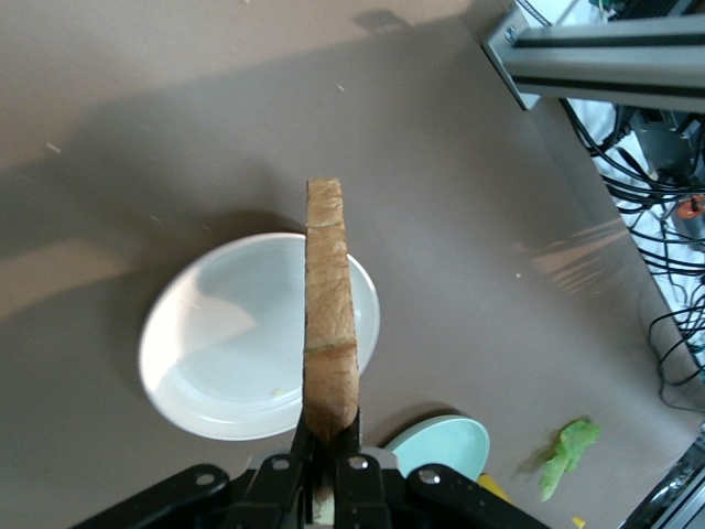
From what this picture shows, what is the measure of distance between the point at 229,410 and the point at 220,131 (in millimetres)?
242

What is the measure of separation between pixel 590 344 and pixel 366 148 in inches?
21.06

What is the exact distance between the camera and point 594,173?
0.50m

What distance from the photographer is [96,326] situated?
0.32 meters

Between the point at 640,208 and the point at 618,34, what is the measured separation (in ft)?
1.21

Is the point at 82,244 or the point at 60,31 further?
the point at 82,244

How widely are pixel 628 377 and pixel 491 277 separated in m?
0.51

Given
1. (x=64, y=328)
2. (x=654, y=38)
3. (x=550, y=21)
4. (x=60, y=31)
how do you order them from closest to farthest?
1. (x=60, y=31)
2. (x=654, y=38)
3. (x=64, y=328)
4. (x=550, y=21)

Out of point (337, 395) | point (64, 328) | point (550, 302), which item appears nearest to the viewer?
point (337, 395)

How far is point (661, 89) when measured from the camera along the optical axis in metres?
0.28

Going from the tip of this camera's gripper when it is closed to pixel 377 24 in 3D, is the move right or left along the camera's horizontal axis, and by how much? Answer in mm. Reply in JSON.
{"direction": "right", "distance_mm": 26}

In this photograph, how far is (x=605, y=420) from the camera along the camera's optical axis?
83.8 cm

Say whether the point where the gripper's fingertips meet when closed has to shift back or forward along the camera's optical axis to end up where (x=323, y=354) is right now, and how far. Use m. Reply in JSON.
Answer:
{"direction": "back", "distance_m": 0.026}

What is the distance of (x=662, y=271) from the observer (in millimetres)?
685

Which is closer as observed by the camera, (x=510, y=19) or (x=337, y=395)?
(x=337, y=395)

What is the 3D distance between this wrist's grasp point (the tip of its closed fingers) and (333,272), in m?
0.06

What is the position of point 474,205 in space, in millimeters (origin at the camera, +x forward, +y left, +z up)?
(439, -121, 66)

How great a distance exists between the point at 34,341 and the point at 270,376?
0.18m

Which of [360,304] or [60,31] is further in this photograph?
[360,304]

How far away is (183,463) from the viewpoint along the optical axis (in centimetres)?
40.7

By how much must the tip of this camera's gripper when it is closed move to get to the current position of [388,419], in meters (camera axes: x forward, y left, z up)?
(0.358, -0.050, -0.122)

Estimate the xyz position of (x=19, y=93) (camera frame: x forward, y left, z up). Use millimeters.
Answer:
(243, 193, 101)

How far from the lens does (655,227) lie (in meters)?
0.62

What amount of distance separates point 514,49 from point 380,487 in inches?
14.62

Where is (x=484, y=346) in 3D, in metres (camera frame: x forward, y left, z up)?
(0.549, -0.165, -0.100)

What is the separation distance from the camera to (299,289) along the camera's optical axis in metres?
0.38

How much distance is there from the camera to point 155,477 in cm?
40.0
